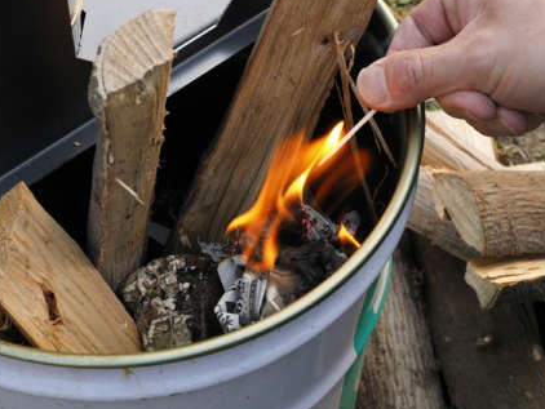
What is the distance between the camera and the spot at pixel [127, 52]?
67.5 centimeters
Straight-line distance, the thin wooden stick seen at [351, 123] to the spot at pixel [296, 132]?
3.5 centimeters
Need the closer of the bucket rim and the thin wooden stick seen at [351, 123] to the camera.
The bucket rim
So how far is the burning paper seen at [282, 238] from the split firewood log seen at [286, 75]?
10.0 centimeters
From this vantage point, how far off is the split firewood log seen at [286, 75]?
76.3 centimeters
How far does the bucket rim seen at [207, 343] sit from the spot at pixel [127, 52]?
14.8 centimeters
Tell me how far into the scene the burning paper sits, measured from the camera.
80.3 centimeters
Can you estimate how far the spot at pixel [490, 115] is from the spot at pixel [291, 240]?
13.4 centimeters
